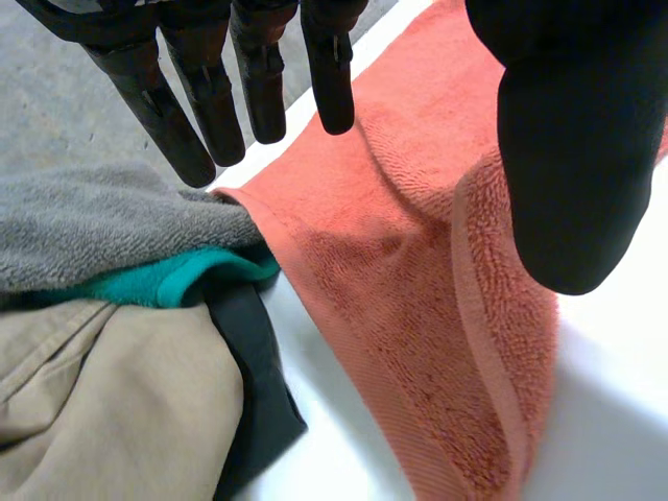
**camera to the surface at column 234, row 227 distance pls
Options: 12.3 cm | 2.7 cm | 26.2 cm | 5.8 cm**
26.2 cm

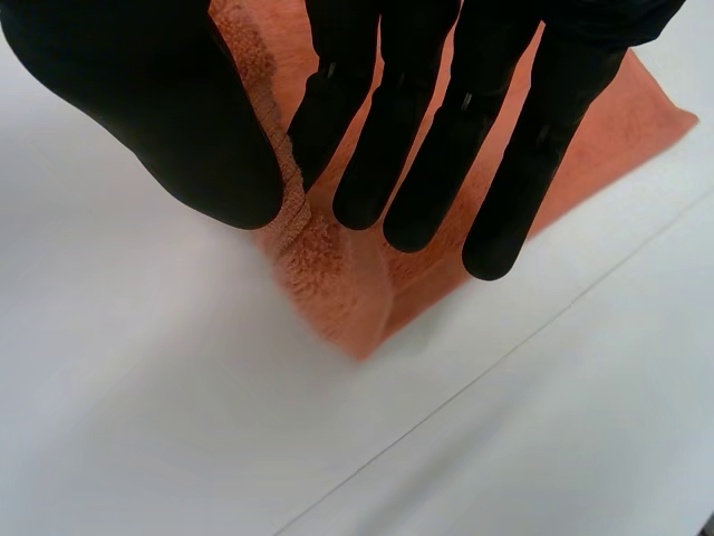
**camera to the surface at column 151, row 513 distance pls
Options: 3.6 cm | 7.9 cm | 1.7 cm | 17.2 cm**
17.2 cm

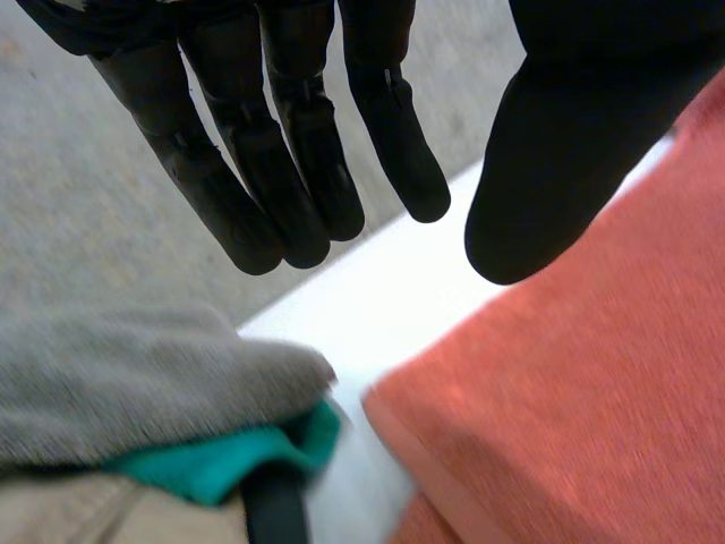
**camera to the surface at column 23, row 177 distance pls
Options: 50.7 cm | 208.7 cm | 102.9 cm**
50.7 cm

